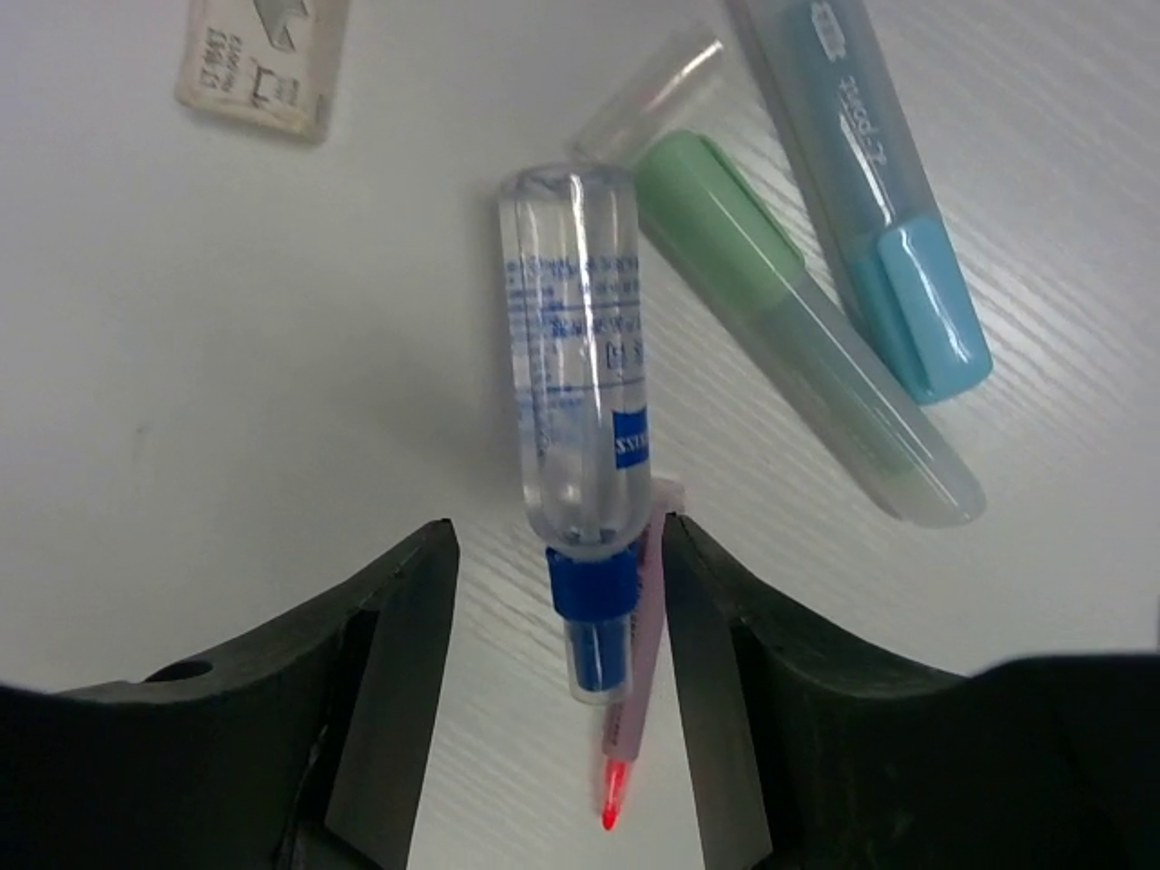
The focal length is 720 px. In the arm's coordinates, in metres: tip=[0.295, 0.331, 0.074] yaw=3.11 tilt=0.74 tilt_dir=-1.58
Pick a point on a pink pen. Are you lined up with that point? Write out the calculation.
Pink pen: pixel (626, 716)
Where the gripper would land if lowered vertically: (564, 508)
Gap right in the picture: about 0.014 m
Gap up in the picture: about -0.066 m
Picture right, in the arm's axes = (cos(yaw), sin(yaw)) = (cos(3.11), sin(3.11)) = (-1.000, 0.032)
Picture up, in the arm's axes = (-sin(yaw), cos(yaw)) = (-0.032, -1.000)
Move = gap right * picture right + gap up * picture up = 0.014 * (-1.000, 0.032) + (-0.066) * (-0.032, -1.000) = (-0.012, 0.066) m
Target = tip + move = (0.295, 0.331) + (-0.012, 0.066) = (0.283, 0.397) m
Length of the move = sqrt((-0.012)^2 + 0.066^2) = 0.067 m
Lined up (within 0.02 m)? 0.067 >= 0.02, so no
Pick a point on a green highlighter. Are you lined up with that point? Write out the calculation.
Green highlighter: pixel (702, 216)
Where the gripper would land if lowered vertically: (564, 508)
Gap right in the picture: about 0.033 m
Gap up in the picture: about 0.067 m
Picture right, in the arm's axes = (cos(yaw), sin(yaw)) = (cos(3.11), sin(3.11)) = (-1.000, 0.032)
Picture up, in the arm's axes = (-sin(yaw), cos(yaw)) = (-0.032, -1.000)
Move = gap right * picture right + gap up * picture up = 0.033 * (-1.000, 0.032) + 0.067 * (-0.032, -1.000) = (-0.035, -0.066) m
Target = tip + move = (0.295, 0.331) + (-0.035, -0.066) = (0.260, 0.265) m
Length of the move = sqrt((-0.035)^2 + (-0.066)^2) = 0.075 m
Lined up (within 0.02 m)? 0.075 >= 0.02, so no
